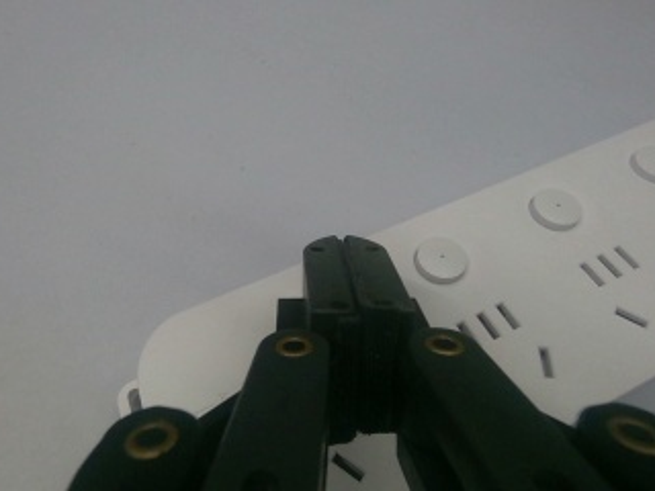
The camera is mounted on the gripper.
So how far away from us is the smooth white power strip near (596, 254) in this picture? 137 mm
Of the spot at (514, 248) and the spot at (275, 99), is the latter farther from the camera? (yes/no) yes
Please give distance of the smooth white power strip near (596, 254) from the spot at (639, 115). 130 mm
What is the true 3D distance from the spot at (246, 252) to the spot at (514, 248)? 93 mm
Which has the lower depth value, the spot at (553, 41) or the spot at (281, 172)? the spot at (281, 172)
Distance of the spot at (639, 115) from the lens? 224 mm
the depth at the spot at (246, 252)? 171 mm
